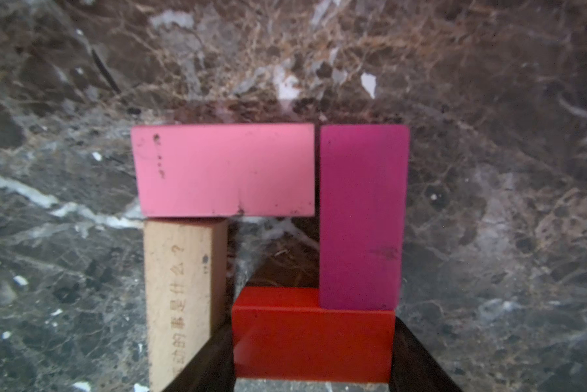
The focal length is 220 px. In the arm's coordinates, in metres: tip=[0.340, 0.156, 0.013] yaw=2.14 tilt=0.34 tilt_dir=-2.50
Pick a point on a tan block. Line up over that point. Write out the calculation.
Tan block: pixel (180, 299)
Going straight down, the gripper lands at: (311, 326)
Gap right in the picture ≈ -0.049 m
Gap up in the picture ≈ 0.018 m
Picture right, in the arm's axes = (cos(yaw), sin(yaw)) = (cos(2.14), sin(2.14)) = (-0.539, 0.842)
Picture up, in the arm's axes = (-sin(yaw), cos(yaw)) = (-0.842, -0.539)
Move = gap right × picture right + gap up × picture up = -0.049 × (-0.539, 0.842) + 0.018 × (-0.842, -0.539) = (0.011, -0.051) m
Goal = tip + move = (0.340, 0.156) + (0.011, -0.051) = (0.351, 0.105) m
Distance to move = √(0.011² + (-0.051)²) = 0.052 m
Lined up to begin with (within 0.02 m)? 0.052 ≥ 0.02, so no
